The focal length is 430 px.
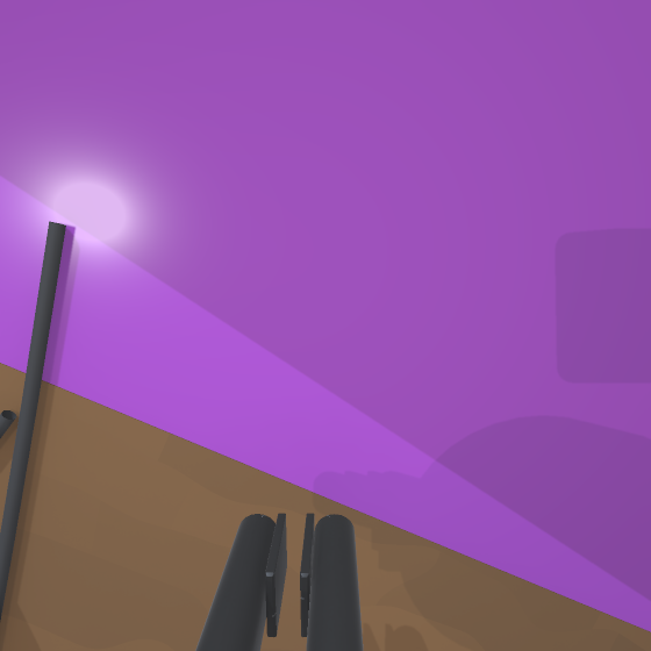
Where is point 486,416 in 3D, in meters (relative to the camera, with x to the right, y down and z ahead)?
(0.052, 0.029, 0.139)

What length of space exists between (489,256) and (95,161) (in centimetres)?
12.1

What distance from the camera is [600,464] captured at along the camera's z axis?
0.465 ft

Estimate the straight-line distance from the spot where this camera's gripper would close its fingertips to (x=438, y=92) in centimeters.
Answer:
12.9

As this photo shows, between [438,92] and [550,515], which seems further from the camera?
[550,515]

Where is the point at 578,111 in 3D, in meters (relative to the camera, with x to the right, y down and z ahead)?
(0.073, -0.062, 0.125)

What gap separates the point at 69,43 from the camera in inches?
4.79

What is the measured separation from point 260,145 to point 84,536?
0.457ft

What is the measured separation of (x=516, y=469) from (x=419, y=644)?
72 millimetres

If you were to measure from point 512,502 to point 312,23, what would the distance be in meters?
0.160

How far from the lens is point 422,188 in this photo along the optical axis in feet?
0.420

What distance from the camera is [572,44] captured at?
0.400 feet

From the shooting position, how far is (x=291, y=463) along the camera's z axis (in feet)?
0.464

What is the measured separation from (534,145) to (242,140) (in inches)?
3.36

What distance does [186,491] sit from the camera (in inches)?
5.61

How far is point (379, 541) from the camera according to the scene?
146mm

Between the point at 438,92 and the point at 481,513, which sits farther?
the point at 481,513

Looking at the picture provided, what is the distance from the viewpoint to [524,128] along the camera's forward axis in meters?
0.125

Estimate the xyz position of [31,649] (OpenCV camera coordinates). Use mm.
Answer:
(-103, 114, 152)

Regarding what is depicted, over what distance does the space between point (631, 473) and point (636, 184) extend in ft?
0.303

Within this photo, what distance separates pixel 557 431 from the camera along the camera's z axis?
14.0 cm

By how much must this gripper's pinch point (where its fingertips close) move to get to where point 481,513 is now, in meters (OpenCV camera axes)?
(0.060, 0.008, 0.033)
